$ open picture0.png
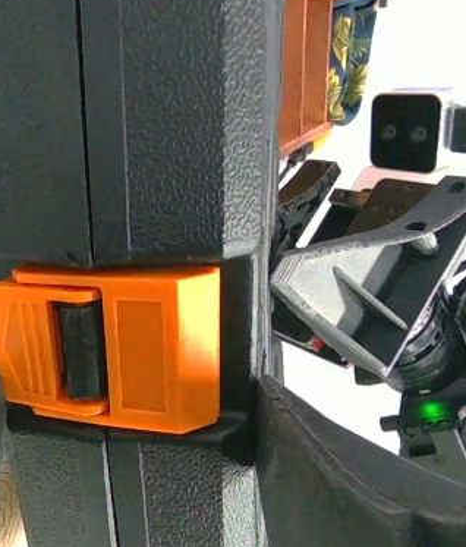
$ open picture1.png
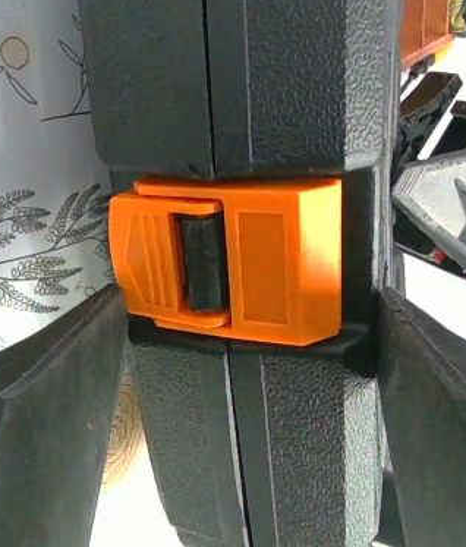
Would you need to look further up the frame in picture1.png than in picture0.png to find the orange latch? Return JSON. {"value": "yes"}
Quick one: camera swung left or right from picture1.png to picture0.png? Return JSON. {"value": "right"}
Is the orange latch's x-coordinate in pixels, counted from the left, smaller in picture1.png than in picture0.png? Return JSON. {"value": "no"}
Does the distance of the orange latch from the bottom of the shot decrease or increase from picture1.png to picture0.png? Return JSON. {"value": "decrease"}
